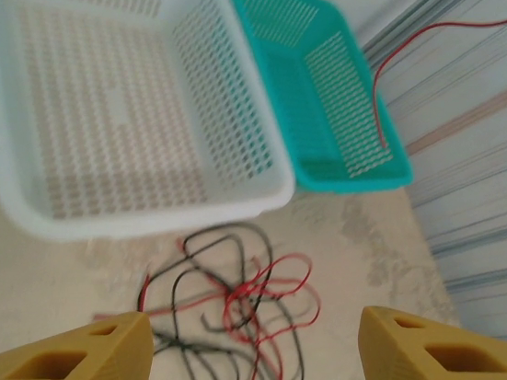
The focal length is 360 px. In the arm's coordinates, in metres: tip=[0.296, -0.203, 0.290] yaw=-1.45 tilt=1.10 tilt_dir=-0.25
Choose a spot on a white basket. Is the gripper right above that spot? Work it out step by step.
White basket: at (131, 126)
Where the gripper would land: (57, 375)
Offset right in the image ≈ 0.012 m
Offset up in the image ≈ 0.254 m
Image right, in the arm's axes = (cos(yaw), sin(yaw)) = (cos(-1.45), sin(-1.45)) = (0.121, -0.993)
Image up, in the arm's axes = (-sin(yaw), cos(yaw)) = (0.993, 0.121)
Move = offset right × image right + offset up × image up = 0.012 × (0.121, -0.993) + 0.254 × (0.993, 0.121) = (0.254, 0.019) m
New position = tip + move = (0.296, -0.203) + (0.254, 0.019) = (0.550, -0.184) m
Distance to move = √(0.254² + 0.019²) = 0.255 m
Lined up (within 0.02 m)? 0.255 ≥ 0.02, so no
